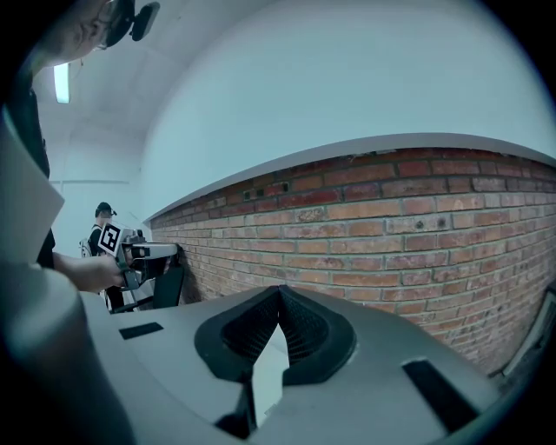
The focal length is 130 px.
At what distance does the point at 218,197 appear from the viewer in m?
0.702

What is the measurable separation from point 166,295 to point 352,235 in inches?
54.85

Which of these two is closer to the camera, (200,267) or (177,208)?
(200,267)

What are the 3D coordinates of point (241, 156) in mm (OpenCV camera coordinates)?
(-127, -225, 414)

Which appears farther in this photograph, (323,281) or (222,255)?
(222,255)

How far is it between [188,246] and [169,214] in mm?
505

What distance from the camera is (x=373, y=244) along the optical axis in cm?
37.1

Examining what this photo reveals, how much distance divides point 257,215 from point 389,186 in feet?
1.679

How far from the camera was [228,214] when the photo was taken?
2.207 feet

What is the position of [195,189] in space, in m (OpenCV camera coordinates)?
(-0.400, -0.159, 0.563)

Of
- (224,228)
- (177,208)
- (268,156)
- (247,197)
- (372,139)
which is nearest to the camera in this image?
(372,139)

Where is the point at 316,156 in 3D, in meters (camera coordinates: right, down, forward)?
(0.111, -0.196, 0.359)

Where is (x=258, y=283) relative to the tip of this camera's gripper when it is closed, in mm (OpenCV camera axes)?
(-94, 245, 502)

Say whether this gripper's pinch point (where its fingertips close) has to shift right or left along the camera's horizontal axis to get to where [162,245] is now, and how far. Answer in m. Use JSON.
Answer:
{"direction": "left", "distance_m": 0.247}

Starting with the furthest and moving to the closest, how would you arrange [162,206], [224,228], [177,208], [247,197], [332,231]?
[177,208] > [162,206] > [224,228] > [247,197] > [332,231]

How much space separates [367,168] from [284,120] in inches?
11.78

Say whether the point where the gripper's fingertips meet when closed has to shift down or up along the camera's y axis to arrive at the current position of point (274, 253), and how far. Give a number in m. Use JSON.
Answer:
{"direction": "down", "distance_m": 0.077}

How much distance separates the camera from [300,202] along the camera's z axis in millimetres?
482

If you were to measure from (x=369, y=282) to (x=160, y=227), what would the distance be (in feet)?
6.838

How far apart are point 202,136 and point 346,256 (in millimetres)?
815

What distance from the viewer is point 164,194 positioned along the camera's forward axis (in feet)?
2.606

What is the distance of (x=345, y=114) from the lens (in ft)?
0.832

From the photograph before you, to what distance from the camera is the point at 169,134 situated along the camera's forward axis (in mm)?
745

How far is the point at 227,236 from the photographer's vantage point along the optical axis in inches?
27.15

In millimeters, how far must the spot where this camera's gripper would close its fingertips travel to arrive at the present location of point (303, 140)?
347

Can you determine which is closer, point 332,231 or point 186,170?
point 332,231

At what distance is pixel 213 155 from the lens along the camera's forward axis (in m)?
0.487
